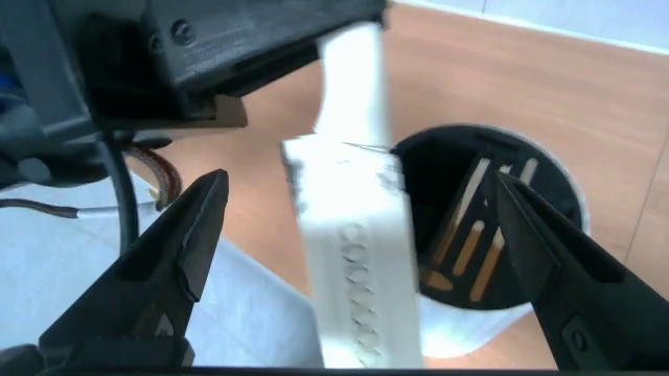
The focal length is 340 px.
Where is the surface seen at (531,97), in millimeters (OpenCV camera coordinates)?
(325, -147, 549)

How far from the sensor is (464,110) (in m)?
0.560

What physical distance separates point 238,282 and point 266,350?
0.297 meters

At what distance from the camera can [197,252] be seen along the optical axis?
0.316ft

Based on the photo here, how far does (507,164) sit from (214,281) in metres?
1.387

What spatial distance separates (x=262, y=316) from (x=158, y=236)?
133.5cm

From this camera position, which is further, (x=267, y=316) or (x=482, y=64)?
(x=267, y=316)

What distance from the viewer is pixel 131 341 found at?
6.2 cm

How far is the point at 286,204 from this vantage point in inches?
20.64

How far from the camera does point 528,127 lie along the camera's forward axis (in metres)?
0.518

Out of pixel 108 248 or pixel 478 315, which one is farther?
pixel 108 248

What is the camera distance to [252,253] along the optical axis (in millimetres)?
488

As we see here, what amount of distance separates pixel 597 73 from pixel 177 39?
0.663 metres

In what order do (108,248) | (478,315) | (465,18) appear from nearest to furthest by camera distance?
(478,315) < (465,18) < (108,248)

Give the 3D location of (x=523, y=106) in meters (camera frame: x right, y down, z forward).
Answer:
(0.307, -0.132, 0.543)

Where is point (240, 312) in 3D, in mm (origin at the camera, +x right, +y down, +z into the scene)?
(-360, 495, 1344)

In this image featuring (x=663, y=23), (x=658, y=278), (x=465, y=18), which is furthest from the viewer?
(x=465, y=18)

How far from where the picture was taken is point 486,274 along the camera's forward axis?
0.711 feet

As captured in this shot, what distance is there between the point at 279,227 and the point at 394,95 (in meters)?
0.309

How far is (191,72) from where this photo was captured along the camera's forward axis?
0.116m

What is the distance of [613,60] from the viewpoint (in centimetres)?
55.1

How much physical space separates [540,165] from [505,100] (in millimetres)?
364

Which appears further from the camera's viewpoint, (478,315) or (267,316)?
(267,316)
